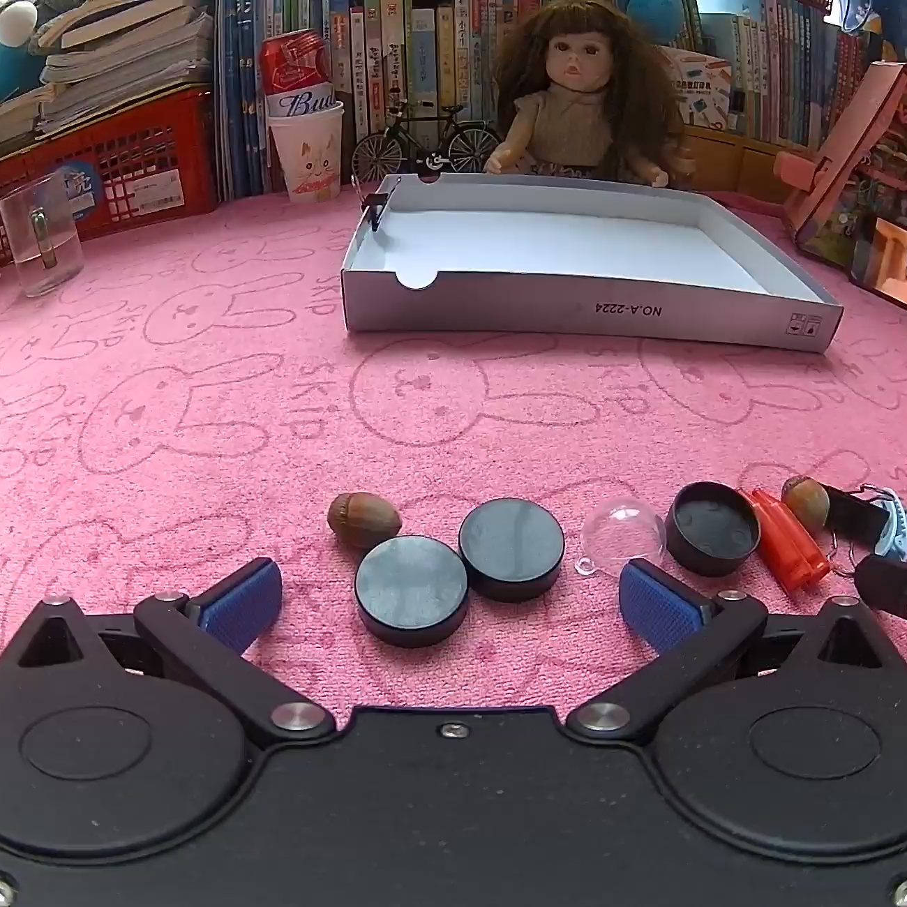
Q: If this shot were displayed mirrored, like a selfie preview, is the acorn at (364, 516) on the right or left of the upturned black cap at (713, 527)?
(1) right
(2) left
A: 1
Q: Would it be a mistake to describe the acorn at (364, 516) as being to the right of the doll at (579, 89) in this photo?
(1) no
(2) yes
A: 2
